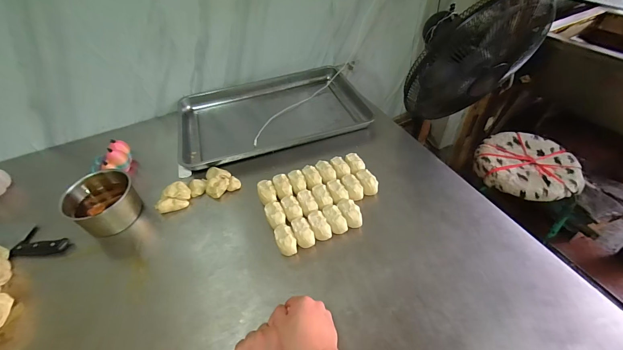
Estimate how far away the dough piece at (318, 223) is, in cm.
69.1
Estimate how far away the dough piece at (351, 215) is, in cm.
70.4
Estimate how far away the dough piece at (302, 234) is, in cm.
68.2
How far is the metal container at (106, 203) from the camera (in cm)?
76.7
